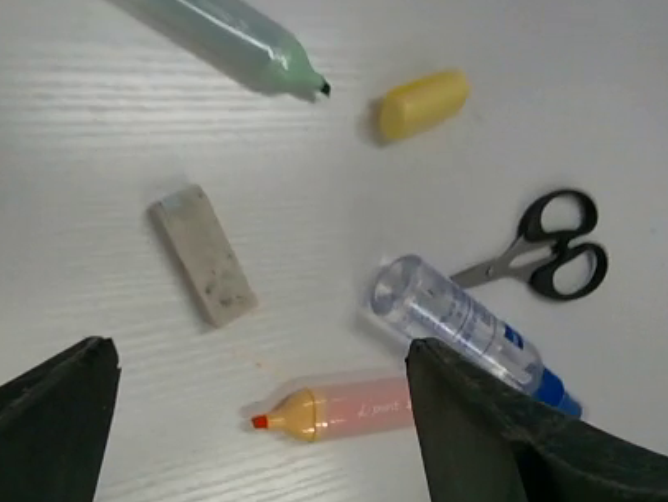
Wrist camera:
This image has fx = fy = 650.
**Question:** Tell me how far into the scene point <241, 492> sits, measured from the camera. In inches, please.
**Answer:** About 10.2 in.

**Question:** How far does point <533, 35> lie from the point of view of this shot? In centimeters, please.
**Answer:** About 34.6 cm from the camera.

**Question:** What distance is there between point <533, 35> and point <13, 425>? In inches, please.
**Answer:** 12.8 in or so.

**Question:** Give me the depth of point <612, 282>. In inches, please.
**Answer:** 14.6 in from the camera.

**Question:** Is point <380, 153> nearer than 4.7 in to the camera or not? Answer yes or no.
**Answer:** No.

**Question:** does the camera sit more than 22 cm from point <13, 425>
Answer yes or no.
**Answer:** No.

